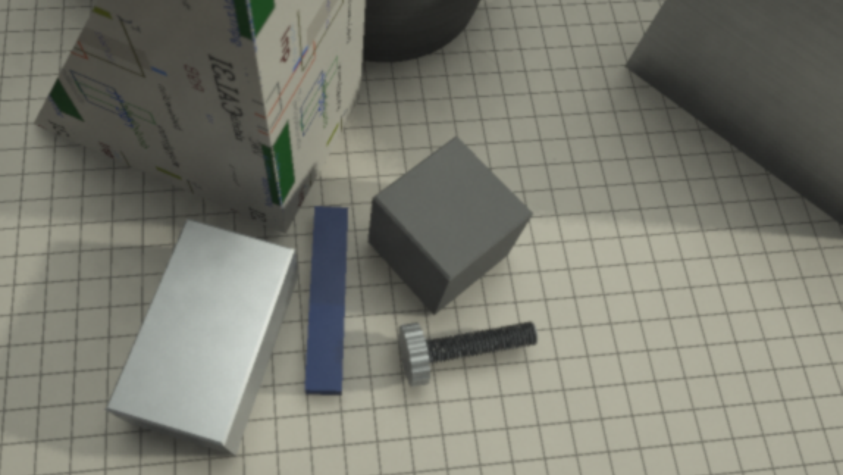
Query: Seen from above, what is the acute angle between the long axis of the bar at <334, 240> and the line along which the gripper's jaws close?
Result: 89°
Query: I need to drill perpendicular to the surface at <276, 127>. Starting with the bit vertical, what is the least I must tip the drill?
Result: 90°
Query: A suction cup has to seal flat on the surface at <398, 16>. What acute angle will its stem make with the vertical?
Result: 85°
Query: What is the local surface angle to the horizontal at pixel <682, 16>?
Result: 90°
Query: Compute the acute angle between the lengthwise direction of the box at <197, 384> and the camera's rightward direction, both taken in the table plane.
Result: 76°
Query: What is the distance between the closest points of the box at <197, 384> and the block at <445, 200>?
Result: 3 cm
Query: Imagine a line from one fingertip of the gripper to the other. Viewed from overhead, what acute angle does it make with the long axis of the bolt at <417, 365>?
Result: 11°
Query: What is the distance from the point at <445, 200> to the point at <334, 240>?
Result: 4 cm
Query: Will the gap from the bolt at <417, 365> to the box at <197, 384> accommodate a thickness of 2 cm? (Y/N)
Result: Y
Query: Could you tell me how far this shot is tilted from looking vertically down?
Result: 25°
